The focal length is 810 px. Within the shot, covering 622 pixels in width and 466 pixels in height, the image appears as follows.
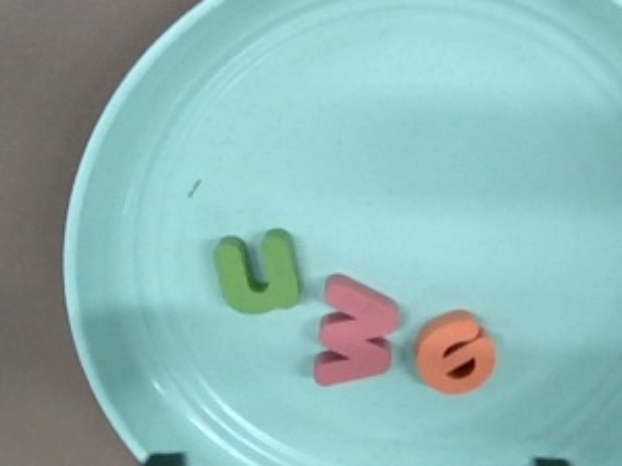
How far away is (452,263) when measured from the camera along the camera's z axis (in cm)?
25.0

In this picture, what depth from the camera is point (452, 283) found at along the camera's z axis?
0.828 ft

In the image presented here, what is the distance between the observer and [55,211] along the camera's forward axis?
0.847 ft

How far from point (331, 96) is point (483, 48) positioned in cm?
4.6

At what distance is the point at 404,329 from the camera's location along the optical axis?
0.259 m

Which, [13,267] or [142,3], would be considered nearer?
[142,3]

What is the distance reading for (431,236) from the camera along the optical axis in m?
0.247

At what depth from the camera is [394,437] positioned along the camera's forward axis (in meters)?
0.272

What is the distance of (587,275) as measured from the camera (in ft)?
0.812

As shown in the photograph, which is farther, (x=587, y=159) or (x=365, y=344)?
(x=365, y=344)

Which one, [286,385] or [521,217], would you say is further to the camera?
[286,385]

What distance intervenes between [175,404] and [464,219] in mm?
108

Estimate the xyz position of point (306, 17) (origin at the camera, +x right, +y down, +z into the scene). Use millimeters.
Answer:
(-1, -59, 222)

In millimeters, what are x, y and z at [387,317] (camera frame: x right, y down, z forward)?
(25, 26, 254)

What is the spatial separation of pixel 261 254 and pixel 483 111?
0.264 ft

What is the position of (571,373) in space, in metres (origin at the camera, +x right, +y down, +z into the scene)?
(0.086, 0.047, 0.259)

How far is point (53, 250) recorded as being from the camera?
0.262 metres

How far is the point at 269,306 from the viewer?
25.3 cm

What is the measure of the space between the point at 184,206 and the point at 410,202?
0.223 feet

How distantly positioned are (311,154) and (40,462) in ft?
0.471
